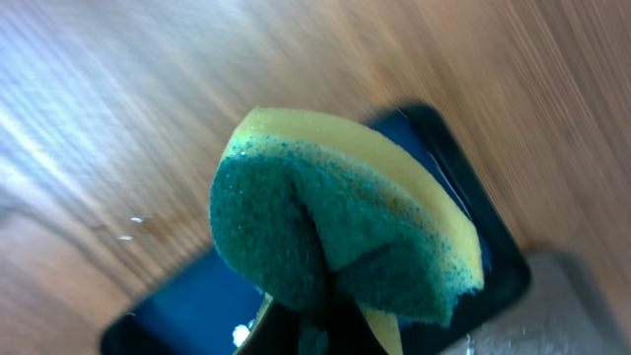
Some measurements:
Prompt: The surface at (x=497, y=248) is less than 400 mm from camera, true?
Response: yes

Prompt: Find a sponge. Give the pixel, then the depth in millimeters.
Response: (x=325, y=222), 71 mm

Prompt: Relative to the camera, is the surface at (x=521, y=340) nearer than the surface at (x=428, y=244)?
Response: no

